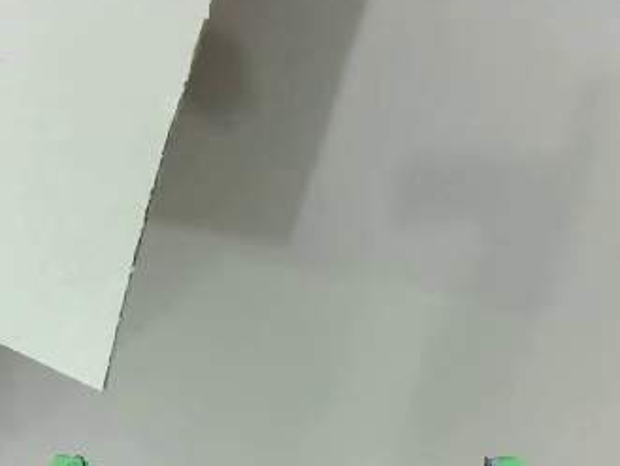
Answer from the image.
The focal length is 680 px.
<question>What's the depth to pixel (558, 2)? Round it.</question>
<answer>approximately 0.34 m</answer>
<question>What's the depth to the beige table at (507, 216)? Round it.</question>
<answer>approximately 0.34 m</answer>
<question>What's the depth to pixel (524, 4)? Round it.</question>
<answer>approximately 0.34 m</answer>
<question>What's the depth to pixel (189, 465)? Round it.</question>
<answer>approximately 0.35 m</answer>
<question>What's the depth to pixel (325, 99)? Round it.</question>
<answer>approximately 0.34 m</answer>
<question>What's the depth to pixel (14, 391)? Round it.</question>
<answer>approximately 0.35 m</answer>
